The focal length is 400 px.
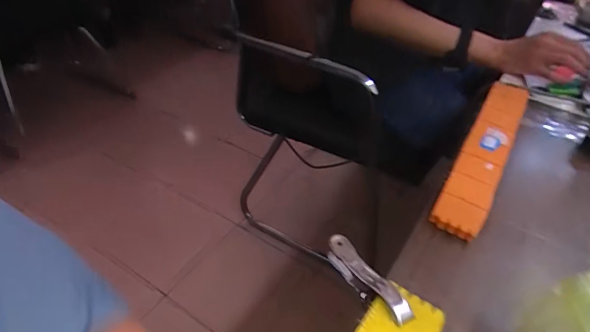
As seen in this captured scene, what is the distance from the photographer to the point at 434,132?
926mm

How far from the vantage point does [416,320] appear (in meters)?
0.339

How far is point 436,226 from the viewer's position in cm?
43.3

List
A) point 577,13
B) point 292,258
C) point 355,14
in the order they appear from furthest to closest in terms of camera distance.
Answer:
point 292,258
point 577,13
point 355,14

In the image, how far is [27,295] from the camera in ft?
0.744

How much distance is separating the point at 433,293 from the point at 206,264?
1.035m

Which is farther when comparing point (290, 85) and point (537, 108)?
point (290, 85)

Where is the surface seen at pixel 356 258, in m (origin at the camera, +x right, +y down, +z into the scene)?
(0.062, 0.093, 0.401)

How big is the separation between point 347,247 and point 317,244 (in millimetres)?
874

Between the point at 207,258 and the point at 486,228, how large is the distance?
3.445ft

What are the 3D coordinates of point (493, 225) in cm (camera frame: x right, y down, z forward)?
(22.0, 6.6, 44.2)

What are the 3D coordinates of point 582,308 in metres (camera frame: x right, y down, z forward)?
(0.184, 0.091, 0.254)

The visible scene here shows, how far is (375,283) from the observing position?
1.223 feet

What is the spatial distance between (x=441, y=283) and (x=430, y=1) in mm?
590

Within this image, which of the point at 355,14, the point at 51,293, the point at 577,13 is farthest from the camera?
the point at 577,13

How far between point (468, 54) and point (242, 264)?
2.981 ft

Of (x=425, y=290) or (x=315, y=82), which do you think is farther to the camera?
(x=315, y=82)

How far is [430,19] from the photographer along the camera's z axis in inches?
31.29

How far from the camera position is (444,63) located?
0.732 meters

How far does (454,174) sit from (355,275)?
0.179 m

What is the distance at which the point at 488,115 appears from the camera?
55.4 cm

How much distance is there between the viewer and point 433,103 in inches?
32.83

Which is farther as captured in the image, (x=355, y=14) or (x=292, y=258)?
(x=292, y=258)
